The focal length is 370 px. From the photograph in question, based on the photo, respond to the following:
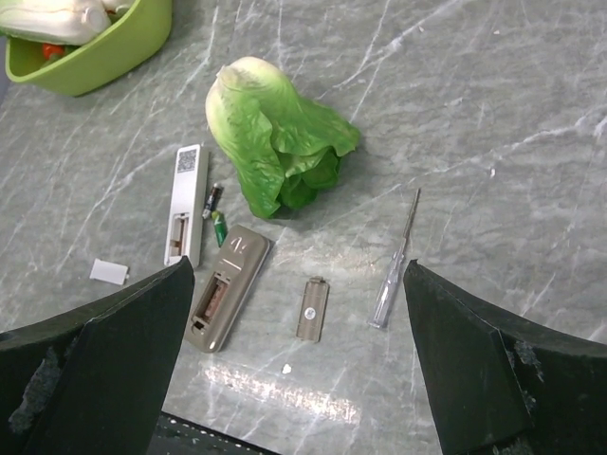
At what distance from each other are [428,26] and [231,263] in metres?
0.331

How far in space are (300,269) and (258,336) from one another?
79 millimetres

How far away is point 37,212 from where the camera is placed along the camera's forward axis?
22.26 inches

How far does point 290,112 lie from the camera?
335mm

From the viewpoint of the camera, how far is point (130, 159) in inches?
20.45

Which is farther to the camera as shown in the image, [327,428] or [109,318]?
[327,428]

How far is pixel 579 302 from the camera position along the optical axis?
0.937 ft

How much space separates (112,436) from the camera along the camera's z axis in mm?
91

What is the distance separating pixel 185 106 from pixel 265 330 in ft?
1.065

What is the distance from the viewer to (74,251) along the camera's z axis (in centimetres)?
51.0

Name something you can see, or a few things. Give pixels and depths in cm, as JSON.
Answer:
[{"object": "taupe remote", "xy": [226, 286], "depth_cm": 38.4}, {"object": "white remote control", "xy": [186, 204], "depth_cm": 43.1}]

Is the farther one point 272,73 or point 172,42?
point 172,42

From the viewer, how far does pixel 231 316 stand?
38.0 cm

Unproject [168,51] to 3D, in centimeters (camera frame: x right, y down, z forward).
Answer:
(-21.3, -26.1, 55.6)

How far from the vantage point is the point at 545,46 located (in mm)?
350

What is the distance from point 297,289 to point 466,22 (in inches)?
12.97

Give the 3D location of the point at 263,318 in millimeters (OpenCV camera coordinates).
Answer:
(-48, 94, 379)

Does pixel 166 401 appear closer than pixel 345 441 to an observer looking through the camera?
No
